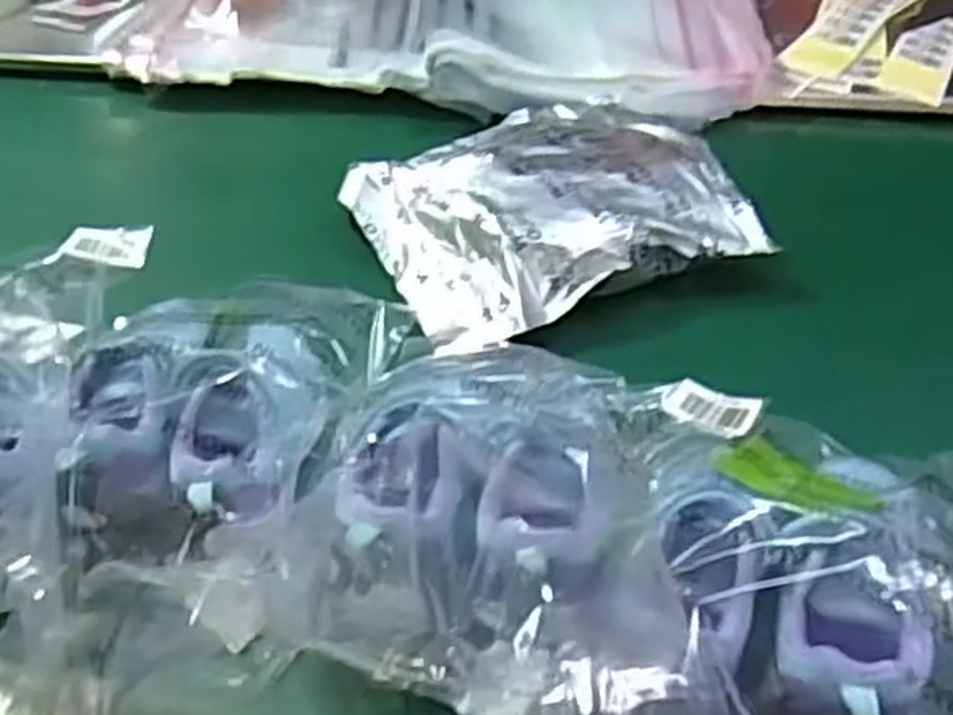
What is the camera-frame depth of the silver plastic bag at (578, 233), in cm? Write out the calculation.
Opposite edges: (383, 269), (718, 159)
True size across the line of sight ≈ 26.2 cm
Size in the image = sqrt((718 - 383)^2 + (269 - 159)^2) = 353 px
Focal length ≈ 1010 px
Distance = focal length * true size / size in the image = 1010 * 26.2 / 353 = 75.0 cm
